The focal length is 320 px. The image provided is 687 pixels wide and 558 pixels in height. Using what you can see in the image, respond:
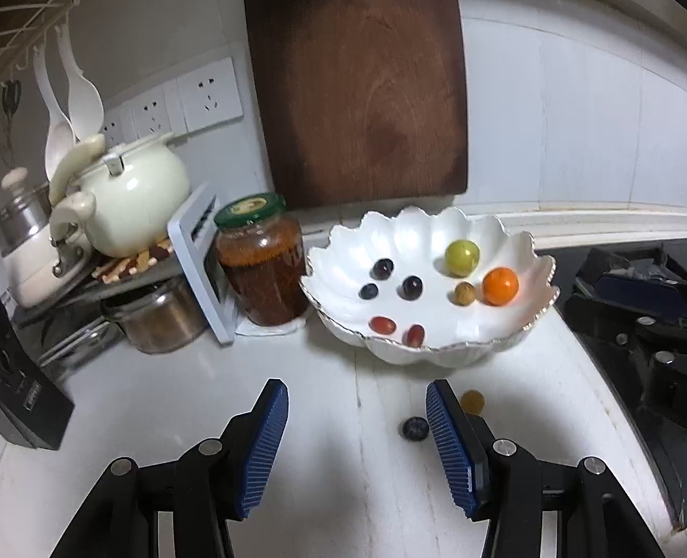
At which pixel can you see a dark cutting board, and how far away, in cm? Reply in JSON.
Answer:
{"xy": [361, 81], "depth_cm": 34.4}

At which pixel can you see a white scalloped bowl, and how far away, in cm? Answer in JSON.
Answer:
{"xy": [512, 247], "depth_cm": 37.6}

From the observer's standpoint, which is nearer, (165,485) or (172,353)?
(165,485)

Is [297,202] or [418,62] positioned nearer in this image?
[418,62]

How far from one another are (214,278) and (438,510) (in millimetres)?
333

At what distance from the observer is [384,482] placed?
0.693 feet

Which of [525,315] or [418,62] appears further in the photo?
[418,62]

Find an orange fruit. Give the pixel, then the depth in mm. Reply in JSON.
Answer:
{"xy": [500, 287], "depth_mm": 332}

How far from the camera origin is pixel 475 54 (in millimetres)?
338

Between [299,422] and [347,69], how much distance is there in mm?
399

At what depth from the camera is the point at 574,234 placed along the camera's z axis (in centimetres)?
47.7

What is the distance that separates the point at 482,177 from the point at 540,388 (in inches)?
12.86

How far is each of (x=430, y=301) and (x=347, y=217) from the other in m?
0.190

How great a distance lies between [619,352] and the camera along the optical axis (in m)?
0.253

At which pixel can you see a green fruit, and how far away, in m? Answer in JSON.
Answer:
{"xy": [462, 258], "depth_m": 0.383}

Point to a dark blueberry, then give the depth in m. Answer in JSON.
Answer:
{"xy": [414, 428], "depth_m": 0.235}

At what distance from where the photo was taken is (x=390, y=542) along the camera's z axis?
0.169 metres

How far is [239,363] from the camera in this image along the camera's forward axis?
1.140 feet

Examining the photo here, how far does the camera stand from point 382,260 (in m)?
0.420

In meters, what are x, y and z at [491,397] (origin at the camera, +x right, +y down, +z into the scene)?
(0.136, 0.108, 0.258)

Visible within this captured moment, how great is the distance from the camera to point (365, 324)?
0.353 meters

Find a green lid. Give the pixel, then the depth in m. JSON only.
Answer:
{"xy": [249, 210], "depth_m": 0.328}

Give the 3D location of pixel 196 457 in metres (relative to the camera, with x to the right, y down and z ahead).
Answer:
(-0.037, 0.043, 0.064)
